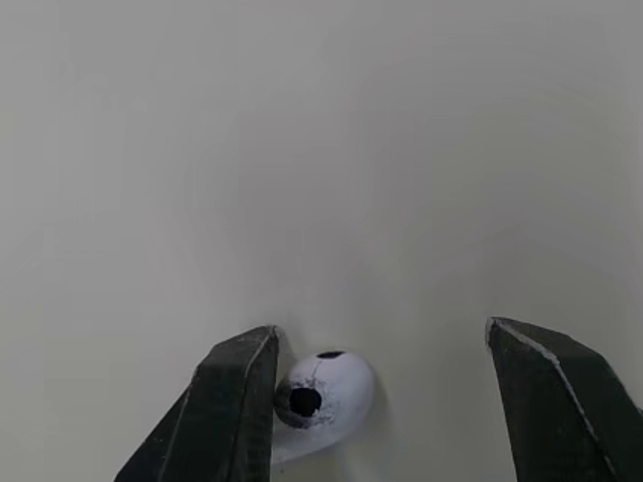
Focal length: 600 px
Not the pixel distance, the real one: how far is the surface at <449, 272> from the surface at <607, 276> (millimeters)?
31
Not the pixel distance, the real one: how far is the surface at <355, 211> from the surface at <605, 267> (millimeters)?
49
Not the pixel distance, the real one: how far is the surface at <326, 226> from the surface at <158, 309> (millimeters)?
33
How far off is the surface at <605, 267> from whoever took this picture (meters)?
0.109
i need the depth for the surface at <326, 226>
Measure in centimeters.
10.7
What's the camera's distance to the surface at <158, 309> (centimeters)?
10.5
